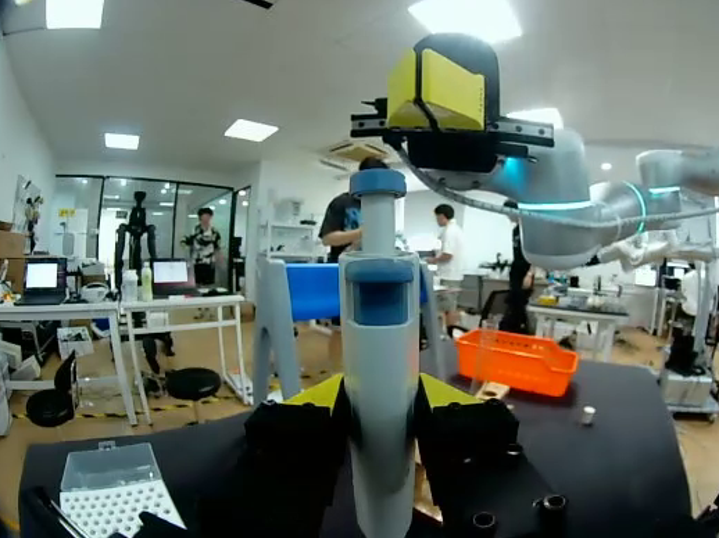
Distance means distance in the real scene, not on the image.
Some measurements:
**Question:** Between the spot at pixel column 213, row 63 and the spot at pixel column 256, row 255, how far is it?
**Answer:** 3.42 m

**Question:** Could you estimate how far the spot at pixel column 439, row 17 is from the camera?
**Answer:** 1.33 m

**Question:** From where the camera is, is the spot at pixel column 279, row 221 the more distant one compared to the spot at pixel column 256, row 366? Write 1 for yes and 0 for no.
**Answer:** 1

